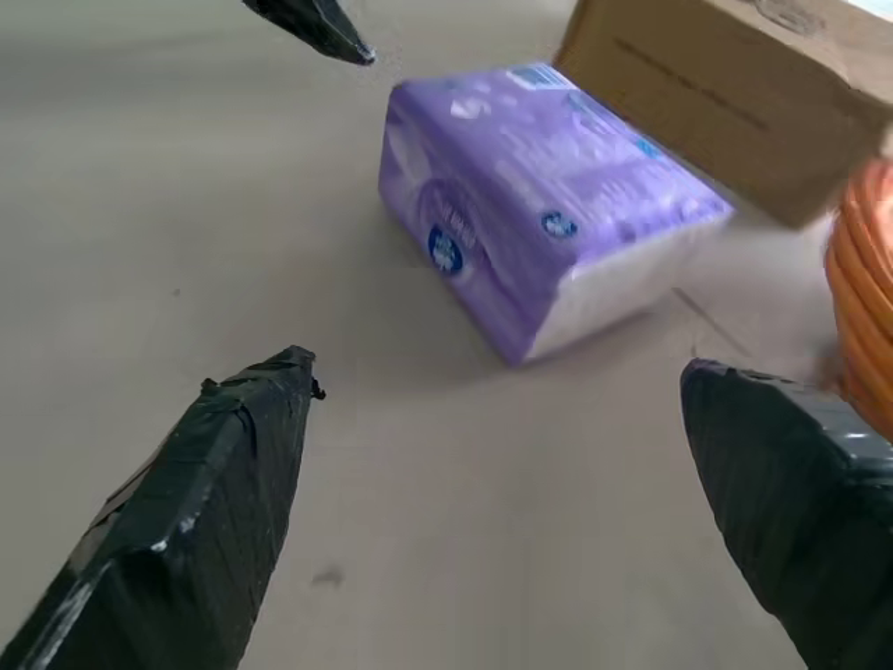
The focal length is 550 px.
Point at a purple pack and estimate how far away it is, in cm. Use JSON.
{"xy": [556, 219], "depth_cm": 18.7}
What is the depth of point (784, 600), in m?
0.070
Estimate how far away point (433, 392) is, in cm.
19.9
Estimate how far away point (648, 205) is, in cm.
19.9
